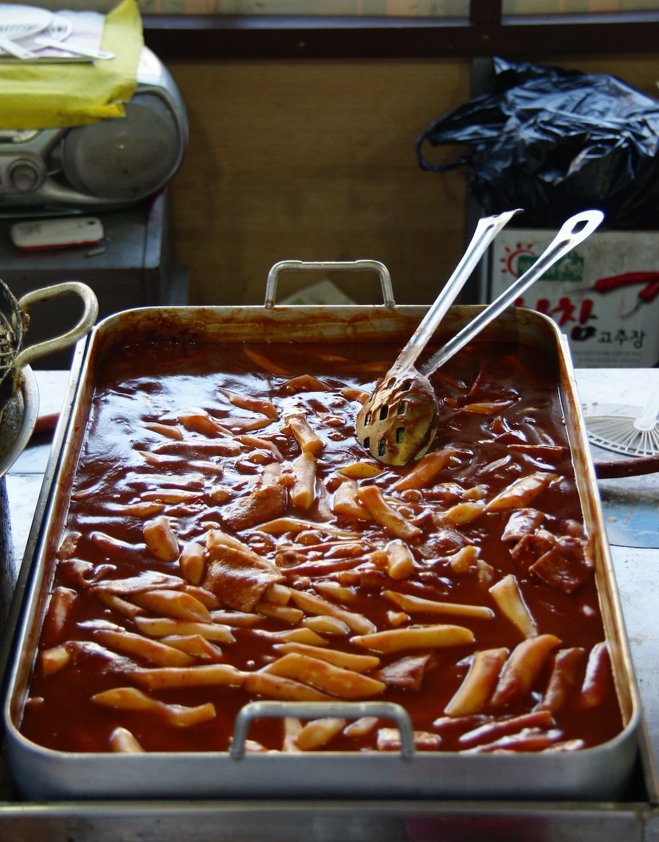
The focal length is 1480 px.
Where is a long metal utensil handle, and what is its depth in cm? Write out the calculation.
Pixel: (522, 283)
Edge pixels: (424, 374), (600, 210)
Apparent span = sqrt((600 - 424)^2 + (374 - 210)^2) = 241 px
Real span ≈ 21.5 cm
Distance from the camera = focal length * real span / apparent span = 1480 * 21.5 / 241 = 132.0 cm
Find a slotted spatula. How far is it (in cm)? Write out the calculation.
Pixel: (412, 388)
Edge pixels: (366, 448), (586, 210)
Apparent span = sqrt((586 - 366)^2 + (448 - 210)^2) = 324 px
Real span ≈ 28.5 cm
Distance from the camera = focal length * real span / apparent span = 1480 * 28.5 / 324 = 130.2 cm
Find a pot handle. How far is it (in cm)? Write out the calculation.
Pixel: (319, 711)
Edge pixels: (236, 718), (409, 718)
Apparent span = 409 - 236 = 173 px
Real span ≈ 11.0 cm
Distance from the camera = focal length * real span / apparent span = 1480 * 11.0 / 173 = 94.1 cm
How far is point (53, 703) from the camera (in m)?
1.052
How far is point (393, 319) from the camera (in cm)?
143.6
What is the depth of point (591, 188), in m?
1.927
